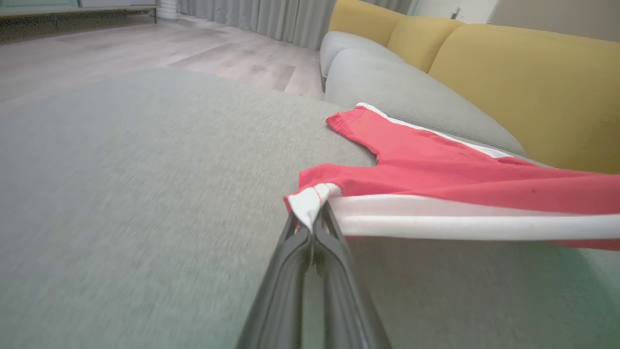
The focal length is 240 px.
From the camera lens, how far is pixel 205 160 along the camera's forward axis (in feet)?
0.664

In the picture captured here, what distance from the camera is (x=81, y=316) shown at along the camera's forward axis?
104 millimetres

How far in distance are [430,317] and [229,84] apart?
38.7 centimetres

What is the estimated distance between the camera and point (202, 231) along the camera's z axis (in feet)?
0.499

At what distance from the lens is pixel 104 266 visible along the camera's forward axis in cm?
12.3

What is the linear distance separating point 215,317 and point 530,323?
20.5 cm

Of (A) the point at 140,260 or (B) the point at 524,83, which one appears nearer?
(A) the point at 140,260

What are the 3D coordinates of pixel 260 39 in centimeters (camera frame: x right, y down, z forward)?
(-62.4, -183.9, 293.8)

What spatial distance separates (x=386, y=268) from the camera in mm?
162

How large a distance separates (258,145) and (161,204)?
10.7 centimetres

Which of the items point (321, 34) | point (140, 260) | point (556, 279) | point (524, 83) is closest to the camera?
point (140, 260)

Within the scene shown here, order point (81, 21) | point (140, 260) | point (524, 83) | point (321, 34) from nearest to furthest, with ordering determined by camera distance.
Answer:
point (140, 260)
point (524, 83)
point (81, 21)
point (321, 34)

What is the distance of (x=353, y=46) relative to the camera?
4.884ft

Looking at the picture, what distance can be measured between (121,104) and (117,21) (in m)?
2.680

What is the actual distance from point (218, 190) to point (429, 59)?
183.3 centimetres

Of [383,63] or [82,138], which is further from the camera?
[383,63]

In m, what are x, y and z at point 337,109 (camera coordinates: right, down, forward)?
(0.045, -0.122, 0.381)

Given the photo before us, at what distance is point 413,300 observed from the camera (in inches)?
5.88

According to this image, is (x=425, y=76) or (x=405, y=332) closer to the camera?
(x=405, y=332)

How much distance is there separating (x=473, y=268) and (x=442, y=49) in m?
1.672

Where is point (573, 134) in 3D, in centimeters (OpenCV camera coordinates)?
(74.7, -14.5, 63.3)

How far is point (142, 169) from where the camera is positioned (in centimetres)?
17.9

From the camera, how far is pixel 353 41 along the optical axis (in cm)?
172.7
